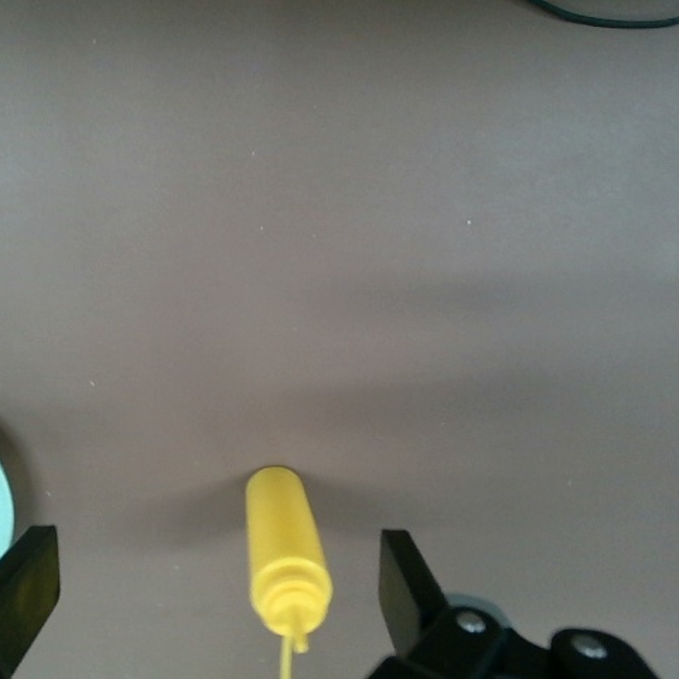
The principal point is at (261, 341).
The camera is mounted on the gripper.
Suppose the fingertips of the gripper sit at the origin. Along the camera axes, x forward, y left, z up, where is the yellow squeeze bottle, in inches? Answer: (6.1, -1.1, -3.1)
